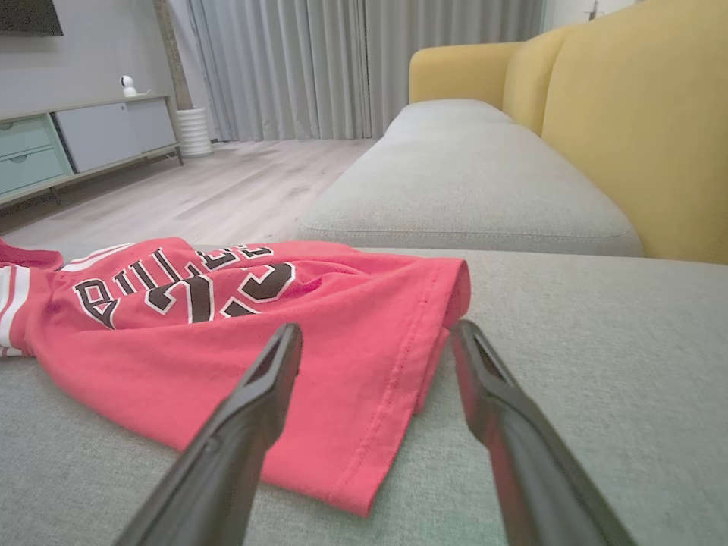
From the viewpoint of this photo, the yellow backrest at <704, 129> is 47.8cm away.
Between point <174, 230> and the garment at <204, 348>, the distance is 162.7cm.
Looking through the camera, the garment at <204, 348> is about 22.0cm away.
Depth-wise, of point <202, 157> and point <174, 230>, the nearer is point <174, 230>.
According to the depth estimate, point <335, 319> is 22.1cm from the camera.
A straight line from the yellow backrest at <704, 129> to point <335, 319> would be 57.1cm long.
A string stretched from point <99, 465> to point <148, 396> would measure 4.0cm.
